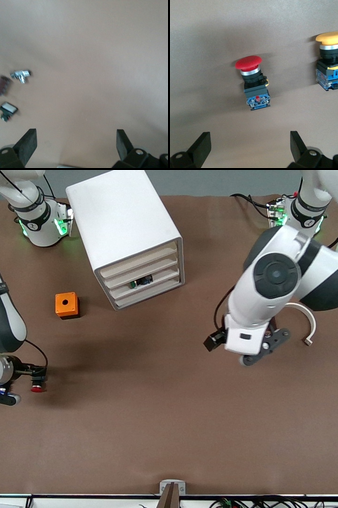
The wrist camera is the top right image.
> Distance of the orange-capped button at pixel (331,59) from the lens?
179 mm
> What's the camera's distance to the surface at (296,23)?
186 mm
> For my depth test, please say which of the surface at (223,124) and the surface at (205,48) is the farther object.
the surface at (223,124)
> What depth does the camera see the surface at (198,92) at?
232 mm
> Estimate depth: the surface at (194,139).
277 mm
> Tell me the distance between the camera and the surface at (199,24).
189 mm
> Give the 3D distance separating the surface at (194,139) and the orange-capped button at pixel (331,59).
286 mm
> From this vantage point, how far off is the surface at (186,124)?
261 mm
